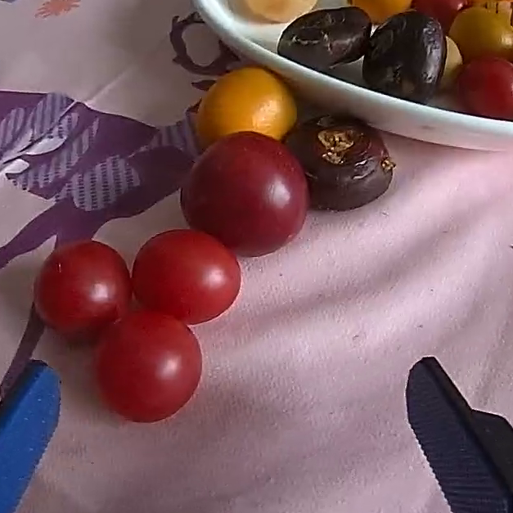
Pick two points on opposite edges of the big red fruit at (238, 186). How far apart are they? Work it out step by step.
Real size ≈ 3.9 cm
Opposite edges: (197, 162), (303, 225)
Size in pixels = √((303 - 197)² + (225 - 162)²) = 123 px
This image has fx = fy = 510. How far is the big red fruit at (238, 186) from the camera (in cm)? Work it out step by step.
Distance = focal length · real size / size in pixels = 510 · 3.9 / 123 = 16.2 cm
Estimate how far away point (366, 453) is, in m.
0.12
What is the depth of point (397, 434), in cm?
12.7
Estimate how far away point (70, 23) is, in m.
0.29
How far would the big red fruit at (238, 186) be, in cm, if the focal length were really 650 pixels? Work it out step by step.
Distance = focal length · real size / size in pixels = 650 · 3.9 / 123 = 20.6 cm
